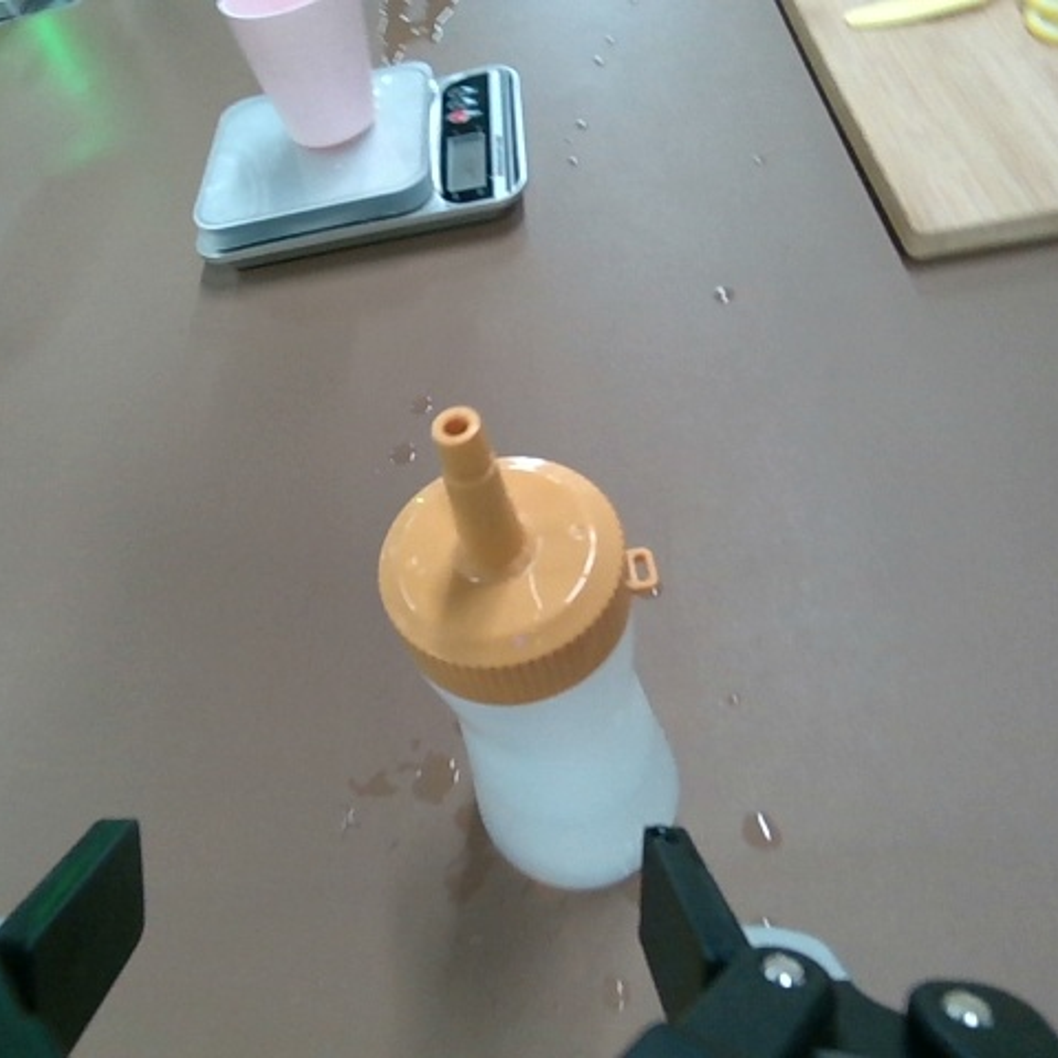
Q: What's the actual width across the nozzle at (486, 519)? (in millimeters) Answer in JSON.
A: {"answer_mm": 10}
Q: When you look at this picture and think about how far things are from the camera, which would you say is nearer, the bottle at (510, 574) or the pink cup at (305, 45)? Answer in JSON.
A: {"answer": "bottle"}
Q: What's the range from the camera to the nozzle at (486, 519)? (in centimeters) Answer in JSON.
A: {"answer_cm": 16.2}
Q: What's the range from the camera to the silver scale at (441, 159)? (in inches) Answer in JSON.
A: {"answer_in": 20.0}
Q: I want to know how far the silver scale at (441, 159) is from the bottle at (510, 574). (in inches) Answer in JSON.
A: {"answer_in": 16.2}
